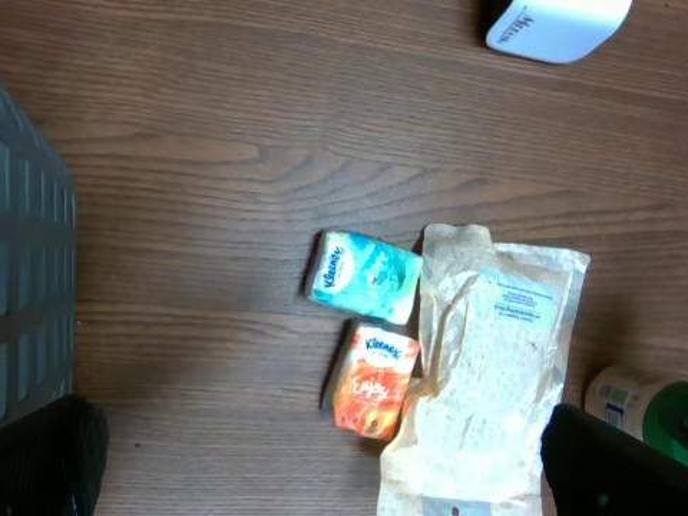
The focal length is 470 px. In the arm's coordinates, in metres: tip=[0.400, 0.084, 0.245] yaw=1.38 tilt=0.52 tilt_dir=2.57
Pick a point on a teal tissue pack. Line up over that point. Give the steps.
Teal tissue pack: at (364, 274)
Spot straight below the gripper: (248, 311)
Offset right in the picture ≈ 0.079 m
Offset up in the picture ≈ 0.028 m
Picture right, in the arm's axes = (cos(yaw), sin(yaw)) = (cos(1.38), sin(1.38)) = (0.190, 0.982)
Picture up, in the arm's axes = (-sin(yaw), cos(yaw)) = (-0.982, 0.190)
Move = offset right × picture right + offset up × picture up = 0.079 × (0.190, 0.982) + 0.028 × (-0.982, 0.190) = (-0.012, 0.083) m
New position = tip + move = (0.400, 0.084) + (-0.012, 0.083) = (0.388, 0.167) m
Distance to move = √((-0.012)² + 0.083²) = 0.084 m
Already lined up (within 0.02 m)? 0.084 ≥ 0.02, so no
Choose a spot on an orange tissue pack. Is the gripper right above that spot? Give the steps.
Orange tissue pack: at (370, 377)
Spot straight below the gripper: (248, 311)
Offset right in the picture ≈ 0.085 m
Offset up in the picture ≈ -0.046 m
Picture right, in the arm's axes = (cos(yaw), sin(yaw)) = (cos(1.38), sin(1.38)) = (0.190, 0.982)
Picture up, in the arm's axes = (-sin(yaw), cos(yaw)) = (-0.982, 0.190)
Move = offset right × picture right + offset up × picture up = 0.085 × (0.190, 0.982) + (-0.046) × (-0.982, 0.190) = (0.061, 0.075) m
New position = tip + move = (0.400, 0.084) + (0.061, 0.075) = (0.461, 0.159) m
Distance to move = √(0.061² + 0.075²) = 0.097 m
Lined up (within 0.02 m)? 0.097 ≥ 0.02, so no
